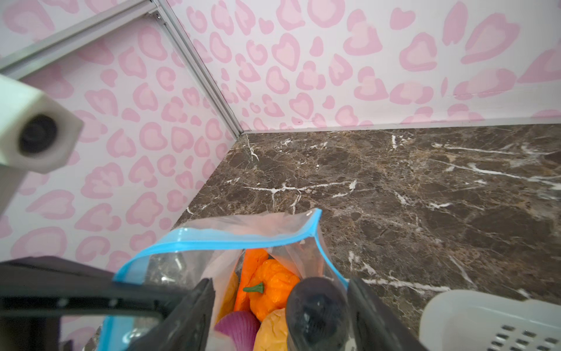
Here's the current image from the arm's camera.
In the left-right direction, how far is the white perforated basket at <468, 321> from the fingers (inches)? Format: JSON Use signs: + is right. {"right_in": 5.9}
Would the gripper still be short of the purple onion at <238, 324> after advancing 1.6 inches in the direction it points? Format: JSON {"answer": true}
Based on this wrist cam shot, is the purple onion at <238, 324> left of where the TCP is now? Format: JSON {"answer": true}
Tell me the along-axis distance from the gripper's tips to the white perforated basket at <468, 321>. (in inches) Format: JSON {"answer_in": 1.0}
